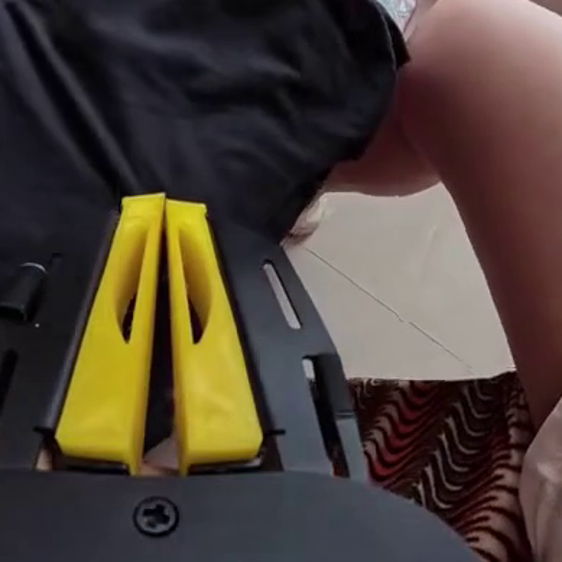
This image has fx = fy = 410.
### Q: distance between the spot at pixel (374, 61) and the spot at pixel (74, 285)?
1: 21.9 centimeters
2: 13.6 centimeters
1: 21.9 centimeters

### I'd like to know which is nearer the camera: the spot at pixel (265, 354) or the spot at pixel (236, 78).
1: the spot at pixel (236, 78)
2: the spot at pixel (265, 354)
2: the spot at pixel (265, 354)

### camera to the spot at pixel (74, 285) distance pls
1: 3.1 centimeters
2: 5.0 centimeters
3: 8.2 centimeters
3: 8.2 centimeters

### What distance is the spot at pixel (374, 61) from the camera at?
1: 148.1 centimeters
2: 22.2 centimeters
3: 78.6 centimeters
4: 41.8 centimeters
2: 22.2 centimeters

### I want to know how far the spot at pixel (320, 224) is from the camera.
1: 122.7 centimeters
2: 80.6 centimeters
2: 80.6 centimeters

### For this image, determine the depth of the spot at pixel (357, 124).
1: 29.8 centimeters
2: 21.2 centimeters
2: 21.2 centimeters

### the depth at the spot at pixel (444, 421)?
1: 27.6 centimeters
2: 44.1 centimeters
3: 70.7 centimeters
1: 27.6 centimeters

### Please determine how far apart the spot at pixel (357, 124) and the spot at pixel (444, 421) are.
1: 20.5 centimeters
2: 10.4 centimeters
1: 20.5 centimeters

